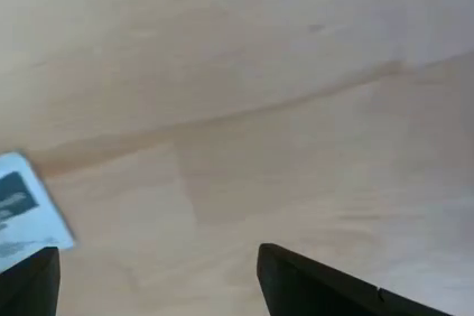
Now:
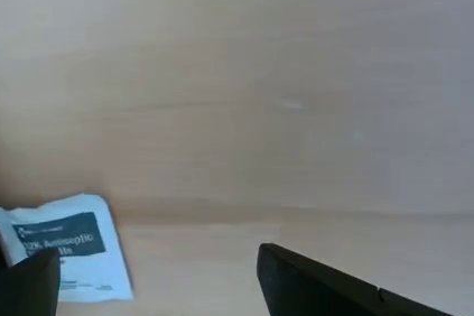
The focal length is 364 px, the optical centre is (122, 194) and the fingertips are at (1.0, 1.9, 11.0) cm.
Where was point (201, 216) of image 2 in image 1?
[109, 151]
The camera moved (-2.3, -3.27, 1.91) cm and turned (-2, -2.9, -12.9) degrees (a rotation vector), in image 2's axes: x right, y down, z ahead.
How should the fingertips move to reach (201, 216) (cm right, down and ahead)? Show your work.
Same point in image 1: (109, 151)
Lens distortion: small
Corrected for the turn = (109, 151) rotated by (2, 2.9, 12.9) degrees = (139, 138)
Shift in y = 138 - 216 = -78 px
Pixels from centre = 138 - 194 = -56 px
Depth = (focal length * move down - pixels from centre * move ahead) / shift = (364 * (-3.27) - (-56) * 1.91) / (-78) = (-1190.28 - (-106.96)) / (-78) = -1083.32 / (-78) = 13.9 cm
Right of the camera = (x - centre x) * depth / focal length = (201 - 122) * 13.9 / 364 = 3.0 cm
Down from the camera = (y - centre y) * depth / focal length = (216 - 194) * 13.9 / 364 = 0.8 cm
From the fingertips = (right, down, depth) - fingertips = (3.0, 0.8, 13.9) - (1.0, 1.9, 11.0) = (2.0, -1.1, 2.9) cm
Between the fingers? no
